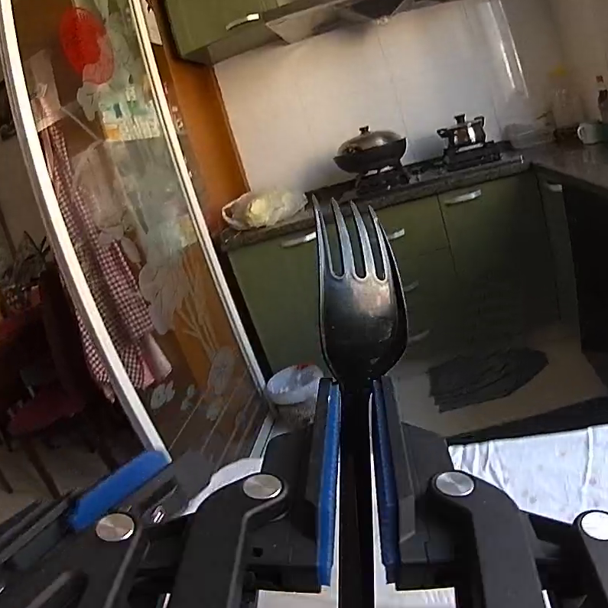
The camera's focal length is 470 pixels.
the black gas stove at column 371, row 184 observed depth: 1987 millimeters
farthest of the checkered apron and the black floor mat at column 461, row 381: the black floor mat
